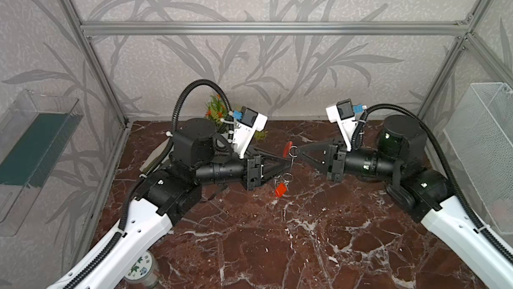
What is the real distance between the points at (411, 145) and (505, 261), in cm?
19.9
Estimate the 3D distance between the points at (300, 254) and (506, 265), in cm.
53.7
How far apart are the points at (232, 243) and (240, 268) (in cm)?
7.8
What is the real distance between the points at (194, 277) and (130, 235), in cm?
46.3
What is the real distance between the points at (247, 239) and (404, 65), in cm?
81.3
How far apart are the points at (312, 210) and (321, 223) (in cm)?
5.3
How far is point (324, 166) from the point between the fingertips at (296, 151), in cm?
6.6
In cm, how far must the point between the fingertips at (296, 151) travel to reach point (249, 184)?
13.6
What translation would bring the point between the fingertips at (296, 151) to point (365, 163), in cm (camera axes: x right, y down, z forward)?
11.8, 2.2, -6.3
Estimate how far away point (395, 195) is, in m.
0.531
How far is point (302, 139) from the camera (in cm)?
118.4
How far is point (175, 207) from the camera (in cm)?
49.4
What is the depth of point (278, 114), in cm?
126.6
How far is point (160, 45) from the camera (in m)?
1.036
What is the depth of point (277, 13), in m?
0.965
